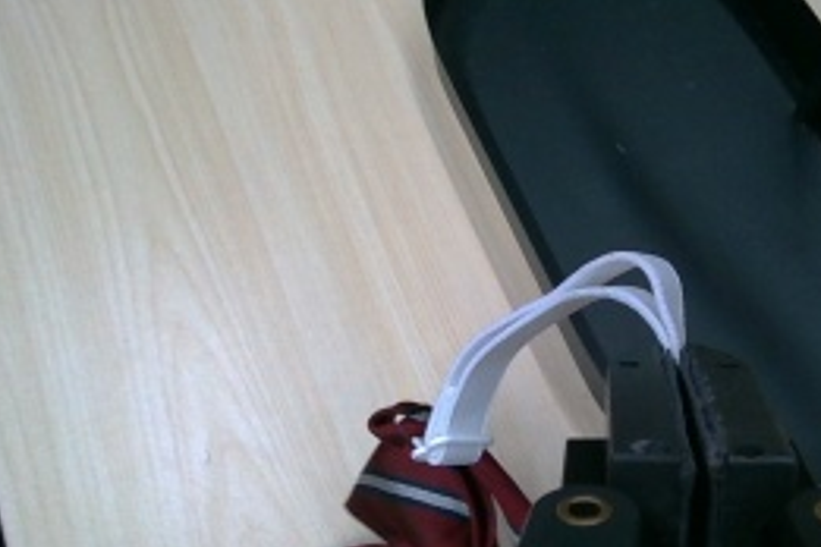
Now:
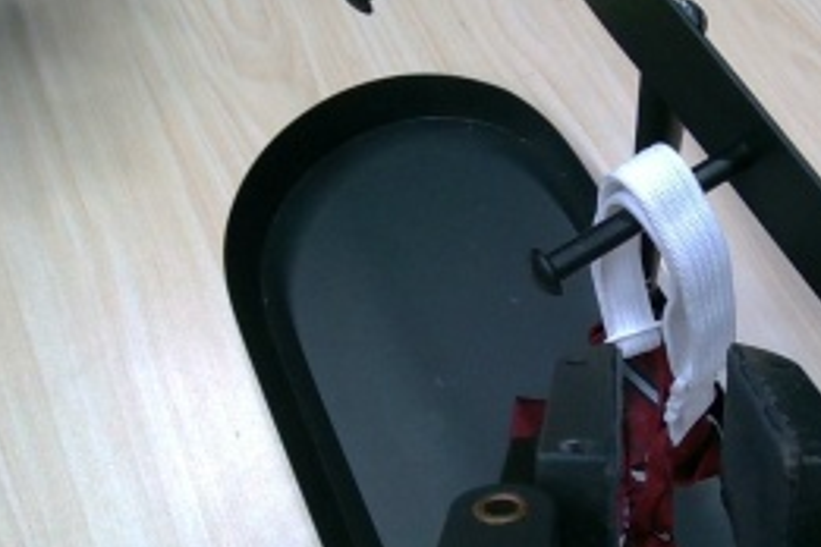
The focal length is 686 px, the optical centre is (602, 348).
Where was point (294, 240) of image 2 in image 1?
[469, 15]
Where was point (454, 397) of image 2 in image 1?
[634, 162]
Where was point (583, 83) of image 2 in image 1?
out of view
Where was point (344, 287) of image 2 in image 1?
[521, 59]
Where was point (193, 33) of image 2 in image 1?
out of view
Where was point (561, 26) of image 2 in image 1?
out of view
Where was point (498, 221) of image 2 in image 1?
[669, 17]
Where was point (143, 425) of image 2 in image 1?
[320, 165]
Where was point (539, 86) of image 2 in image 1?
out of view
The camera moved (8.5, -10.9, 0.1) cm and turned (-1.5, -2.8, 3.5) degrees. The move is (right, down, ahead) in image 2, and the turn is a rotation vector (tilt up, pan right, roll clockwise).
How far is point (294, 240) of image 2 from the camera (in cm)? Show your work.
Same point in image 1: (469, 15)
Lens distortion: small
Without the rotation = (469, 15) rotated by (1.5, 2.8, -3.5) degrees = (481, 3)
Disparity in y = 3 − 240 = -237 px
Pixels from centre = 3 − 348 = -345 px
Depth = (focal length × move down − pixels from centre × move ahead) / disparity = (686 × (-10.9) − (-345) × 0.1) / (-237) = (-7477.4 − (-34.5)) / (-237) = -7442.9 / (-237) = 31.4 cm
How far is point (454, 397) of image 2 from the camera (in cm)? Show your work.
Same point in image 1: (634, 162)
Lens distortion: small
Without the rotation = (634, 162) rotated by (1.5, 2.8, -3.5) degrees = (656, 139)
Disparity in y = 139 − 397 = -258 px
Pixels from centre = 139 − 348 = -209 px
Depth = (focal length × move down − pixels from centre × move ahead) / disparity = (686 × (-10.9) − (-209) × 0.1) / (-258) = (-7477.4 − (-20.9)) / (-258) = -7456.5 / (-258) = 28.9 cm
